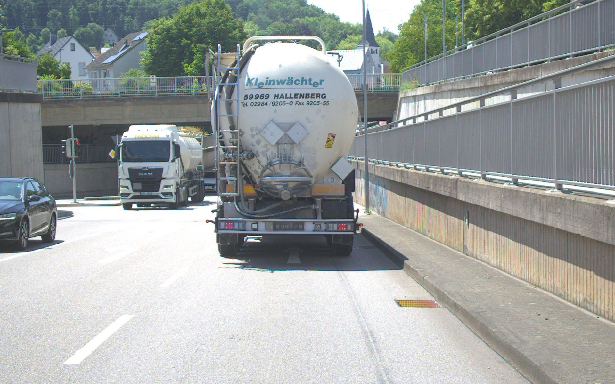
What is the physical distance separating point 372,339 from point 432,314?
2.00 metres

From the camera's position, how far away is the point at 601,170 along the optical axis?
10595 millimetres

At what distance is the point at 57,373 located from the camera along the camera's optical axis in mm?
8374

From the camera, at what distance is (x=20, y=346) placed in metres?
9.65

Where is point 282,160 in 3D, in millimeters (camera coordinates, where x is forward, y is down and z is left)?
(17880, -455, 372)

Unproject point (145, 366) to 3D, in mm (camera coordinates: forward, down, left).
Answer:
(8746, 1413, 1278)

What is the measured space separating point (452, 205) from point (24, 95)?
70.9ft

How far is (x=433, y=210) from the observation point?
24.4m

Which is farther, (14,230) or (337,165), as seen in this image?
(14,230)

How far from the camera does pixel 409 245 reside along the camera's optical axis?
71.1 feet

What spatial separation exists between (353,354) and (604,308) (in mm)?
2625

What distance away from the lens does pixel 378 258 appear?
20126 millimetres

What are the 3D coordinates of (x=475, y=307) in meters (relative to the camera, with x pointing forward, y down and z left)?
(11.59, 1.25, -1.80)

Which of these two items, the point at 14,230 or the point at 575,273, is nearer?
the point at 575,273

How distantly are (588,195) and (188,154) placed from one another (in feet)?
127

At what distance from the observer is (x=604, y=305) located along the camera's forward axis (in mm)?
10305

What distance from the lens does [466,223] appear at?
1931cm

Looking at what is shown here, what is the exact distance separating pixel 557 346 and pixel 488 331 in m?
1.41

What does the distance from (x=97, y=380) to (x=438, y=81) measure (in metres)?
46.1

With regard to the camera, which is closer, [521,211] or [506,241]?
[521,211]

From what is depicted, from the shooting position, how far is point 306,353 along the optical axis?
945 cm

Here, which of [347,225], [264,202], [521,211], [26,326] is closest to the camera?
[26,326]

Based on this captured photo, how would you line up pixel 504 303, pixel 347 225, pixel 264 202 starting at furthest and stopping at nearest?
pixel 264 202
pixel 347 225
pixel 504 303
